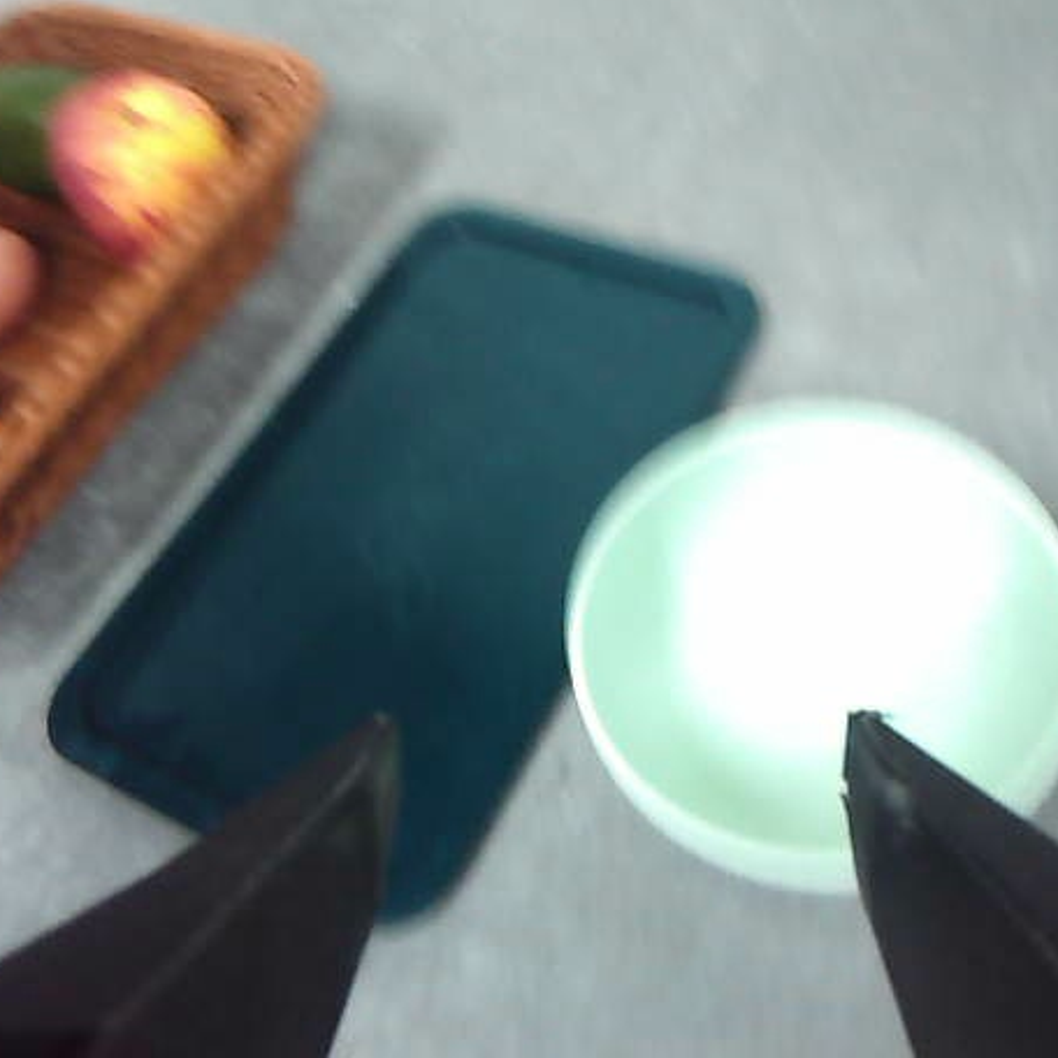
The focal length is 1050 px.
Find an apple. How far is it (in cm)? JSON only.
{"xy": [140, 140], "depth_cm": 39.9}
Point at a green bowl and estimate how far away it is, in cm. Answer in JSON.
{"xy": [810, 560], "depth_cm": 35.1}
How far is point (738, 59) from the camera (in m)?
0.480
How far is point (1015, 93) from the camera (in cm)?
44.2
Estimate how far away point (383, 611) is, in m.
0.363
